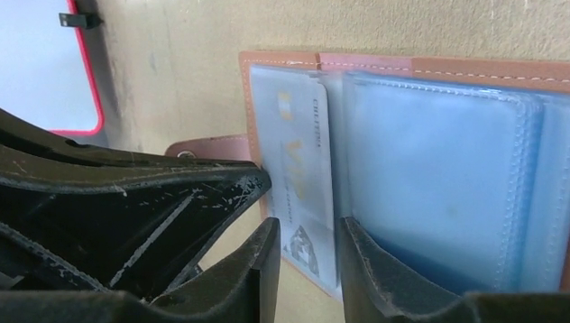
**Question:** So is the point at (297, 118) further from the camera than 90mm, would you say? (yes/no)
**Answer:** Yes

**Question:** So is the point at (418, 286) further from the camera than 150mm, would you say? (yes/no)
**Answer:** No

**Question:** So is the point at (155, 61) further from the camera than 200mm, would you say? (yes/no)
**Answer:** Yes

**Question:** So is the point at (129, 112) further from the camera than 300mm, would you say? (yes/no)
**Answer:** Yes

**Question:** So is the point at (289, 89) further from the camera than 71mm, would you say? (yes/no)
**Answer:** Yes

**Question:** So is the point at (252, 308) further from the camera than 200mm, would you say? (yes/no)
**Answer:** No

